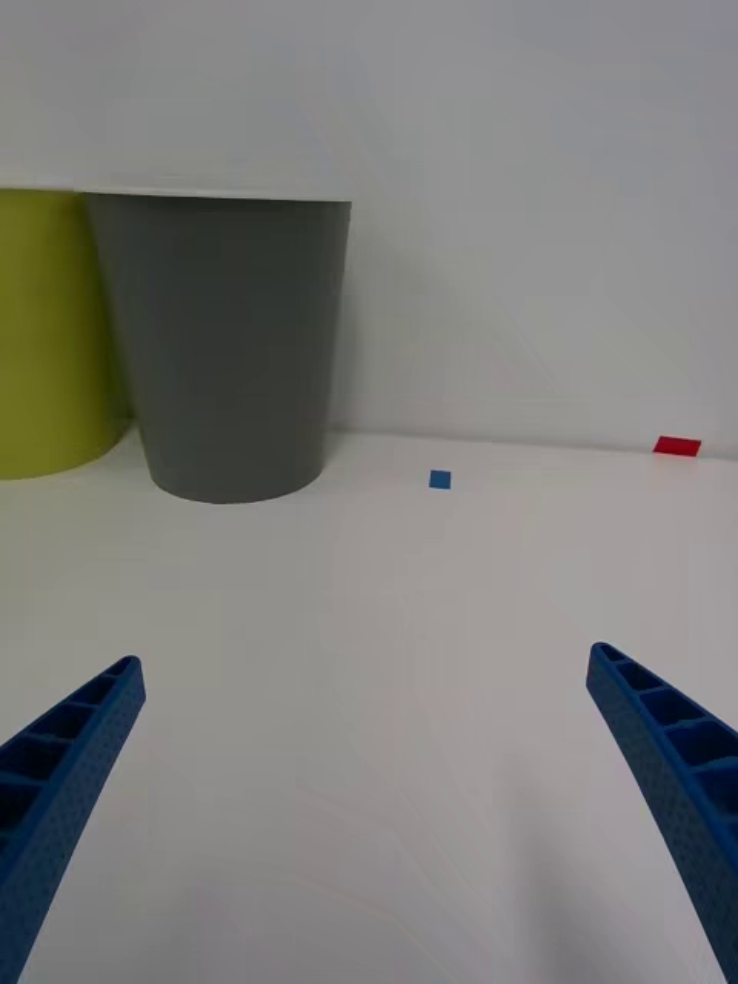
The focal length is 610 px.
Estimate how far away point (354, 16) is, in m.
0.482
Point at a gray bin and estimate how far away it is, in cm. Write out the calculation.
Position in the image: (226, 340)
Edge pixels: (208, 500), (218, 199)
Size in pixels = sqrt((218 - 208)^2 + (500 - 199)^2) = 301 px
Physical size: about 22.4 cm
Depth = focal length * physical size / size in pixels = 610 * 22.4 / 301 = 45.4 cm
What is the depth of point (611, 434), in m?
0.637
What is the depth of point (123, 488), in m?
0.511
